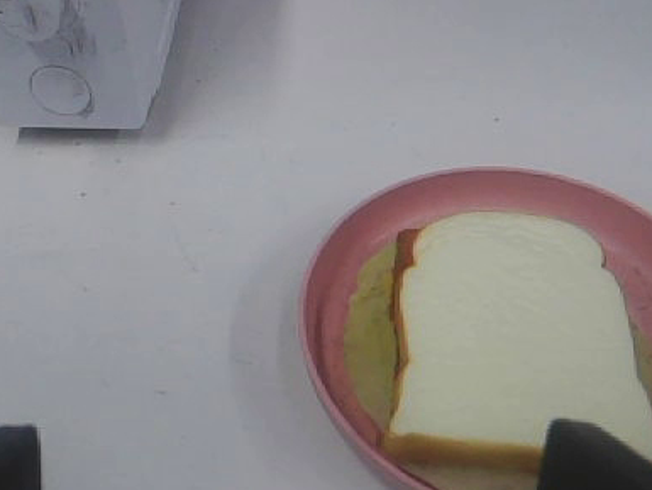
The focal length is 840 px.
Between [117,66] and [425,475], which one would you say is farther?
[117,66]

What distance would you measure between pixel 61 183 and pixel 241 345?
0.552 feet

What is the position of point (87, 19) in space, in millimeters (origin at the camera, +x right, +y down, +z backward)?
(-131, -124, -464)

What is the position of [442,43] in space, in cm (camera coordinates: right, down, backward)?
(8.2, -14.3, -60.8)

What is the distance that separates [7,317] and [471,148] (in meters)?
0.291

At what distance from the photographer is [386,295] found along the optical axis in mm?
419

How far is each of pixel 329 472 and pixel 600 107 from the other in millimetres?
316

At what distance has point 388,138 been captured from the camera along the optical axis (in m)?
0.539

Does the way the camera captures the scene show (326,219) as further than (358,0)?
No

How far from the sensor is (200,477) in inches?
14.79

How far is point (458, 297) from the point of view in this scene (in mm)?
387

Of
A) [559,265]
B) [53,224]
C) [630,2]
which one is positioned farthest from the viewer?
[630,2]

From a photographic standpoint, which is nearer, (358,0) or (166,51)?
(166,51)

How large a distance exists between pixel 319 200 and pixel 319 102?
93 millimetres

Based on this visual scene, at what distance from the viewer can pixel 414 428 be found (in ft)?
1.137

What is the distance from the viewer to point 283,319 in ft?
1.436

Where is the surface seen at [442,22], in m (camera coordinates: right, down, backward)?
(0.085, -0.162, -0.626)

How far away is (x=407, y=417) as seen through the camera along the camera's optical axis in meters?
0.349

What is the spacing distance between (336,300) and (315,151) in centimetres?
13.5

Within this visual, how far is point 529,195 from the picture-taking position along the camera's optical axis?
47.0 cm

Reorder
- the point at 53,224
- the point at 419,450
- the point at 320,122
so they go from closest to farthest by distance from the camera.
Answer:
the point at 419,450
the point at 53,224
the point at 320,122

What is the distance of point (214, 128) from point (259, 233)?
0.328ft

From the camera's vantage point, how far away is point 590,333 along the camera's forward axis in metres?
0.376
